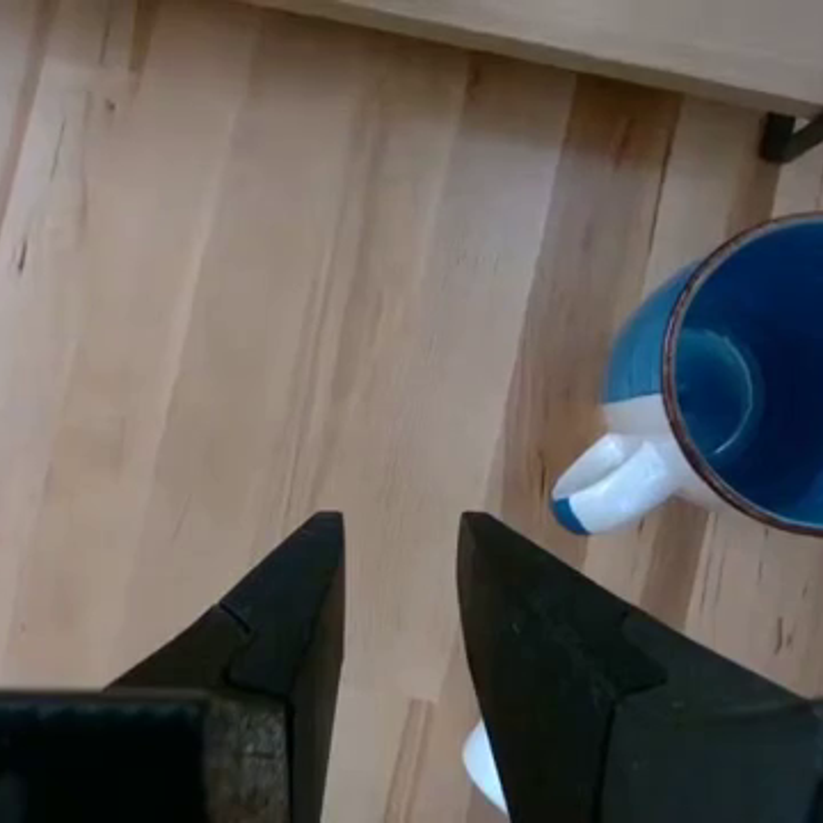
Q: Cropping away the half of the image without the light blue mug @ (803, 380), which half would be kept, left or right?
A: Right
Q: Placing cropped thumbnails of the handle @ (620, 478) and the light blue mug @ (803, 380) side by side in their original left-to-right order, which would be at the left end, the handle @ (620, 478) or the light blue mug @ (803, 380)?
A: The handle
